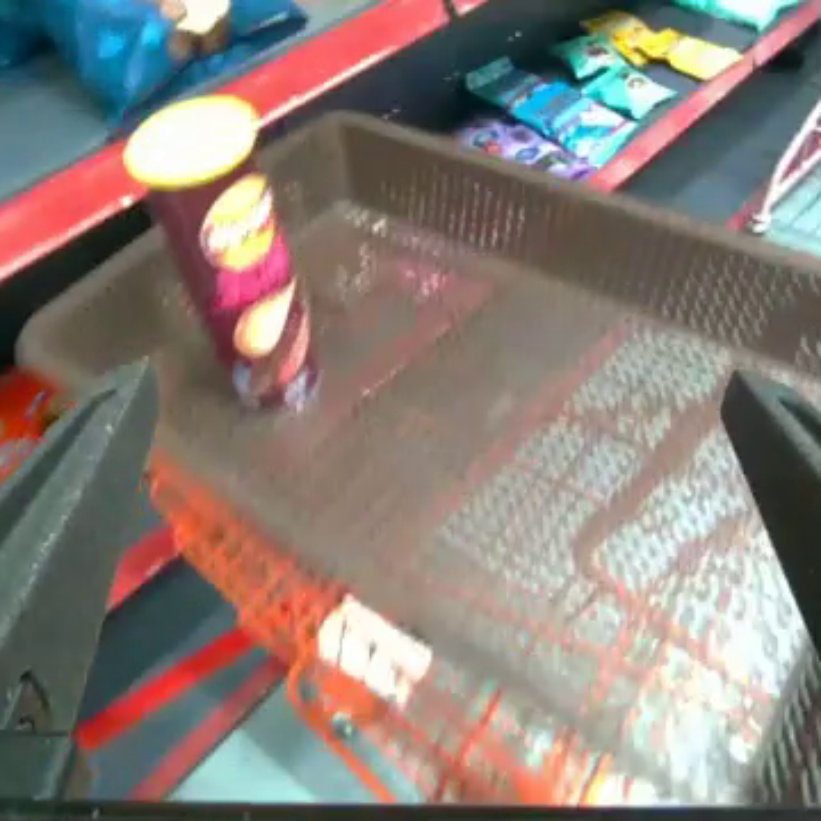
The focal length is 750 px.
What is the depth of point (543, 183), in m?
0.53
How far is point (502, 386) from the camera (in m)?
0.51
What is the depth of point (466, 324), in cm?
54.8
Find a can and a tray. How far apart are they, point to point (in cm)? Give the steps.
Can: pixel (192, 147), depth ≈ 36.8 cm
Tray: pixel (500, 482), depth ≈ 46.7 cm
Difference across the image ≈ 24.1 cm
Depth difference = 46.7 - 36.8 = 9.9 cm
Total distance = √(difference across the image² + depth difference²) = √(24.1² + 9.9²) = 26.1 cm
